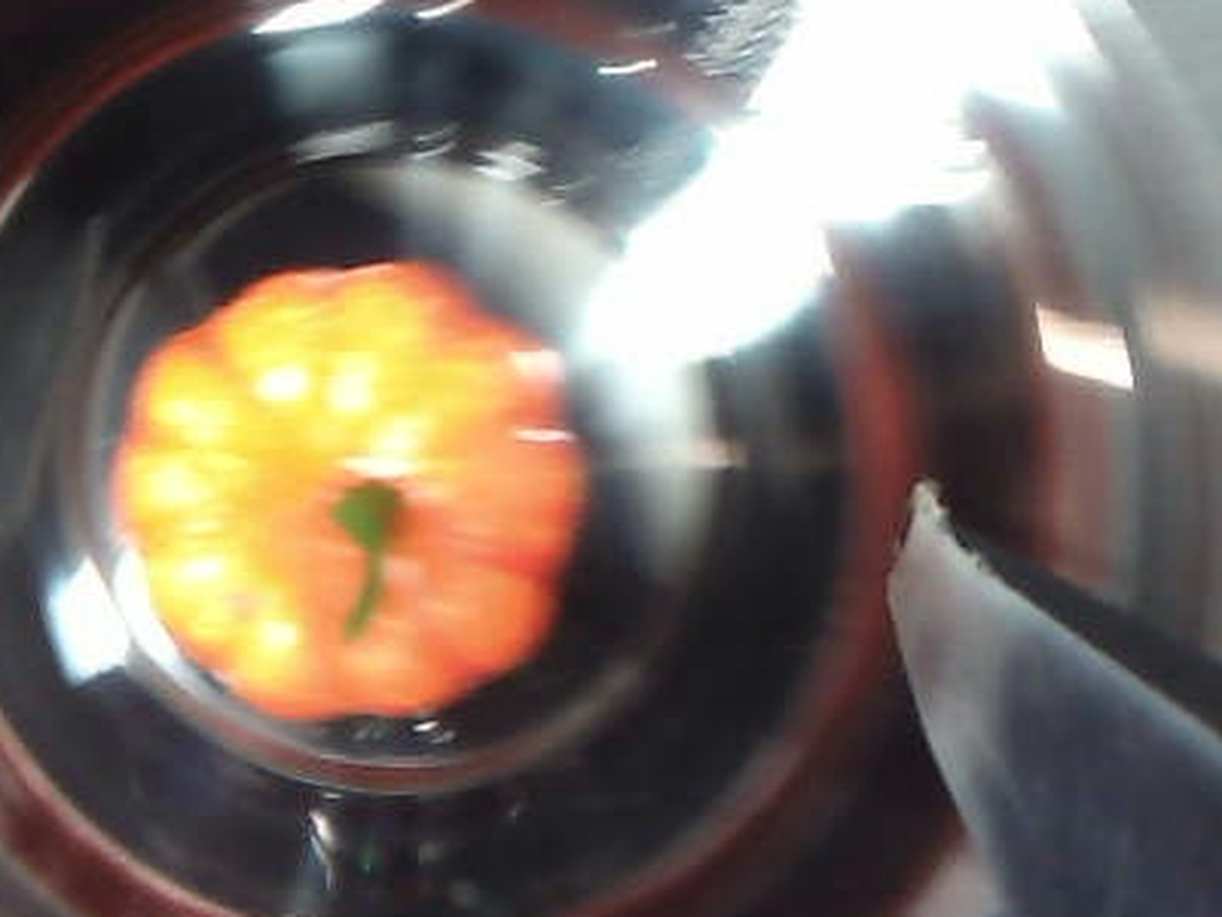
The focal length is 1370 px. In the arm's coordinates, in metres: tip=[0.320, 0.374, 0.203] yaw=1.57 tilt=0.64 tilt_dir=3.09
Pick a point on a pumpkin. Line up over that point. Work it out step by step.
Pumpkin: at (349, 490)
Spot straight below the gripper: (388, 579)
Offset right in the image ≈ -0.006 m
Offset up in the image ≈ 0.013 m
Image right, in the arm's axes = (cos(yaw), sin(yaw)) = (cos(1.57), sin(1.57)) = (0.001, 1.000)
Image up, in the arm's axes = (-sin(yaw), cos(yaw)) = (-1.000, 0.001)
Move = offset right * image right + offset up * image up = -0.006 * (0.001, 1.000) + 0.013 * (-1.000, 0.001) = (-0.013, -0.006) m
Goal = tip + move = (0.320, 0.374) + (-0.013, -0.006) = (0.307, 0.368) m
Length of the move = sqrt((-0.013)^2 + (-0.006)^2) = 0.014 m
Lined up already (within 0.02 m)? 0.014 < 0.02, so yes
